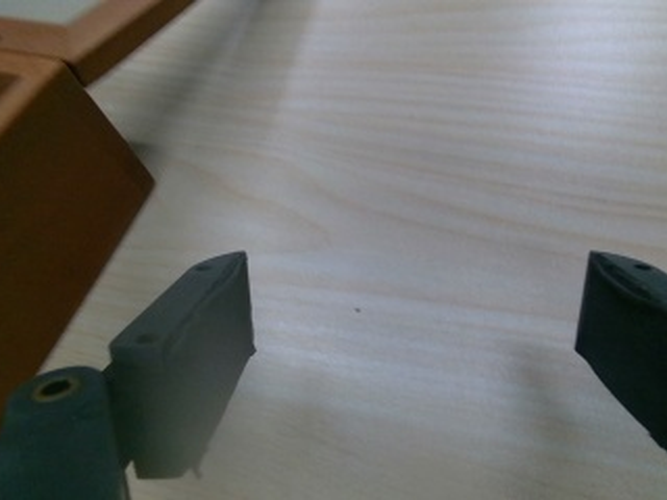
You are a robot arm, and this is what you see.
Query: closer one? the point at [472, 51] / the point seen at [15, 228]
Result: The point seen at [15, 228] is nearer the lens.
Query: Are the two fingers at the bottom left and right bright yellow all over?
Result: No, they're dark grey/black.
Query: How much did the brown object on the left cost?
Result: Can't tell from a photo.
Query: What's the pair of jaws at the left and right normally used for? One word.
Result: Gripping
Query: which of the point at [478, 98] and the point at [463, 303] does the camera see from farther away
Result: The point at [478, 98] lies farther out.
